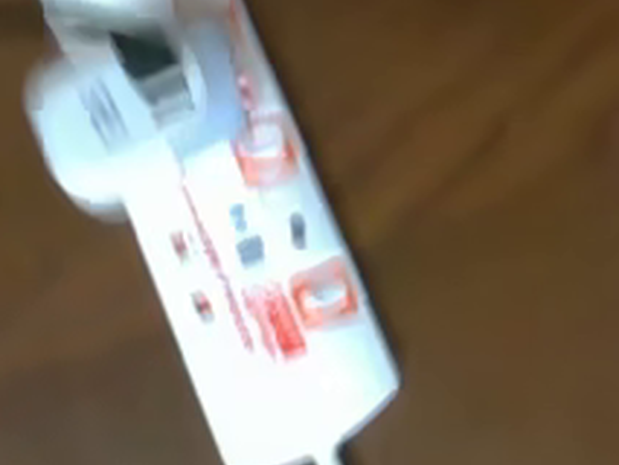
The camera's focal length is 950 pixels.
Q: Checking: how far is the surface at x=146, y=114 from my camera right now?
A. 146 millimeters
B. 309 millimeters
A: B
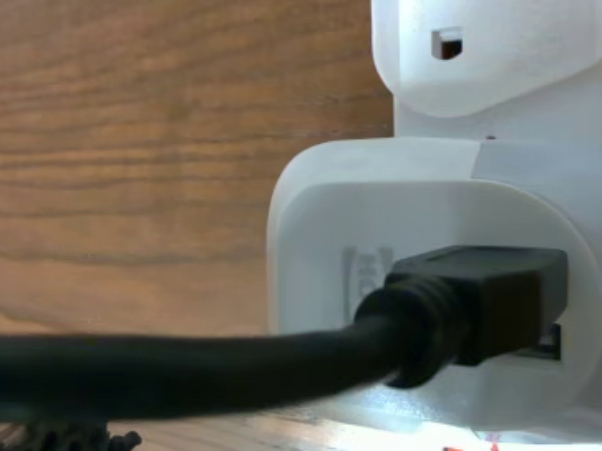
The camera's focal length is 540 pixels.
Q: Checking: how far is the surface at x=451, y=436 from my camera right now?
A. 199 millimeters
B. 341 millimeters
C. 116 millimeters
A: C
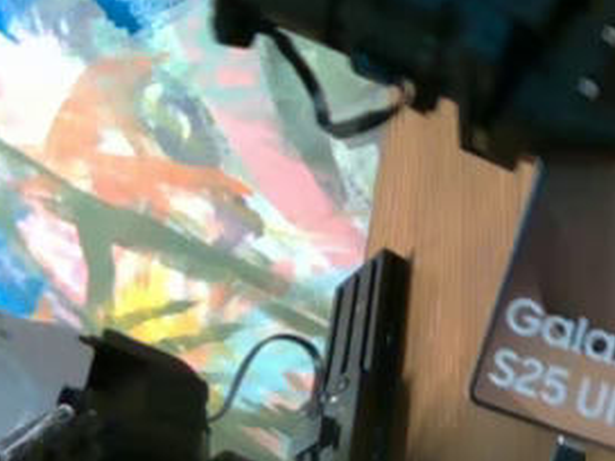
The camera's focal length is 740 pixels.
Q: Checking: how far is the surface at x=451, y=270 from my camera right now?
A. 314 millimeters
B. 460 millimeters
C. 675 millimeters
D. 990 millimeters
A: B
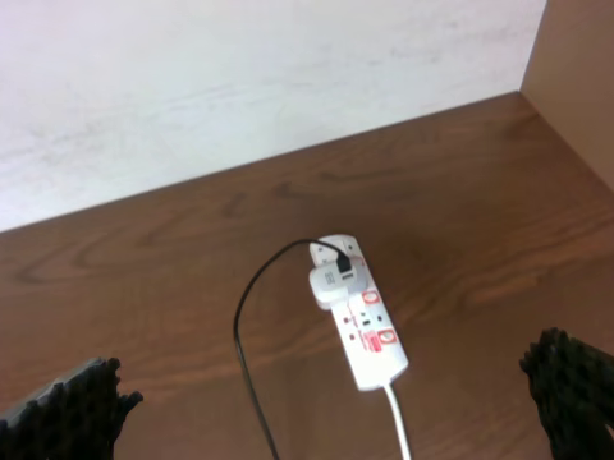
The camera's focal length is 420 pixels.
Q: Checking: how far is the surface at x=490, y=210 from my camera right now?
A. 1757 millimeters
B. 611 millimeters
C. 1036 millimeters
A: B
